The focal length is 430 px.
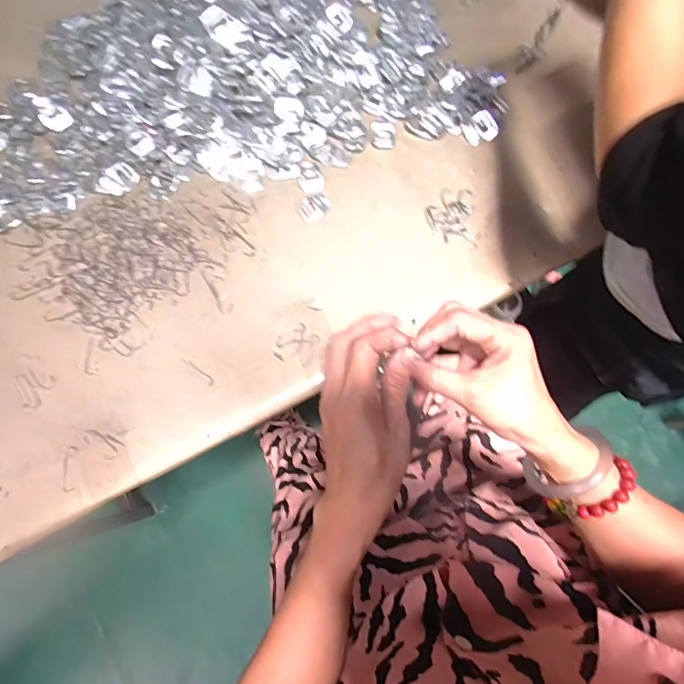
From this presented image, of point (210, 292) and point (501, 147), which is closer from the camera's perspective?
point (210, 292)

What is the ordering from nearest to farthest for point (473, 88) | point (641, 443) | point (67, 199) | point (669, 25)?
1. point (669, 25)
2. point (67, 199)
3. point (473, 88)
4. point (641, 443)

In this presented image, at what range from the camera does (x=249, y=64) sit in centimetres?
52.3

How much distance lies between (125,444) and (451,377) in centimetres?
33.5

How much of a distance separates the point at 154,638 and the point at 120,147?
1.11m

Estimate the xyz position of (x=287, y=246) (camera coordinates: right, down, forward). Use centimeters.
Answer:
(-6.4, -11.2, 50.3)

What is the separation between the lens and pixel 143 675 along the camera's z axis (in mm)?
1038

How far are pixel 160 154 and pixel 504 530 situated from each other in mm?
557

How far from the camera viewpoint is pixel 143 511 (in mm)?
1112

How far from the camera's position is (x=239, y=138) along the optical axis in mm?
516

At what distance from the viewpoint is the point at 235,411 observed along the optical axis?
45.0cm

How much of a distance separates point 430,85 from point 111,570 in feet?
4.12

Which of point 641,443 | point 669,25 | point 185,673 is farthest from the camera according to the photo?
point 641,443

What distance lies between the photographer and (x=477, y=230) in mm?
516

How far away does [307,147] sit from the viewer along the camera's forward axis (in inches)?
21.03

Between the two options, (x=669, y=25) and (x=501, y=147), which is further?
(x=501, y=147)

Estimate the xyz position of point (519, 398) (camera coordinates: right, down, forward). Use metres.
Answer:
(0.118, 0.037, 0.290)

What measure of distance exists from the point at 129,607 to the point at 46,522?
2.762ft

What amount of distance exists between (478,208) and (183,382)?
1.293 feet

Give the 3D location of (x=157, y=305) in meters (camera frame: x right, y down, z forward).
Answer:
(-0.206, -0.040, 0.479)

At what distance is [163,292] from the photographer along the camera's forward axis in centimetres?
48.3

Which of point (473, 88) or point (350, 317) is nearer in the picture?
point (350, 317)

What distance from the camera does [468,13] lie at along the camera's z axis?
1.972 ft
